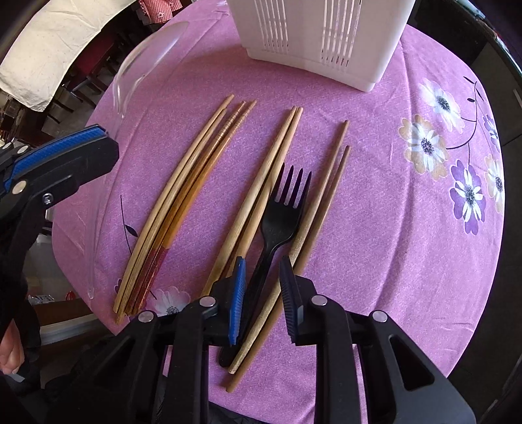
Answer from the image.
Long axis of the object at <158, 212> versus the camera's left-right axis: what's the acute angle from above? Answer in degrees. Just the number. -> 59
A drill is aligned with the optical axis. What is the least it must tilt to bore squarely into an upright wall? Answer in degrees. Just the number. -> 79
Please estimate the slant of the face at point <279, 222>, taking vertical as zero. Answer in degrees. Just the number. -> 88
